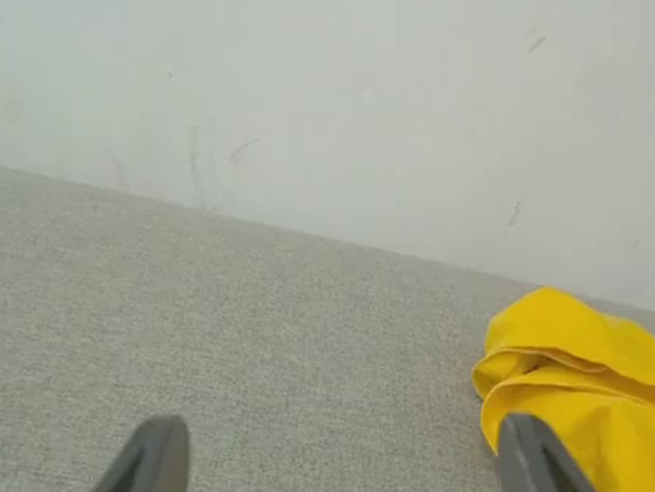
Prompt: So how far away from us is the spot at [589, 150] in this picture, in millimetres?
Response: Depth: 594 millimetres.

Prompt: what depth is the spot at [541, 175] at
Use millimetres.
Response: 606 millimetres or so.

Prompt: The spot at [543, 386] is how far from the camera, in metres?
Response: Its depth is about 0.273 metres.

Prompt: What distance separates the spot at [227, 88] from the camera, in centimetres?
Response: 59.8 centimetres or so.

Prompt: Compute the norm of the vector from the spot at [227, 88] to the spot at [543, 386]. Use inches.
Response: Roughly 15.6 inches.

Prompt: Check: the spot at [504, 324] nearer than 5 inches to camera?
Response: no

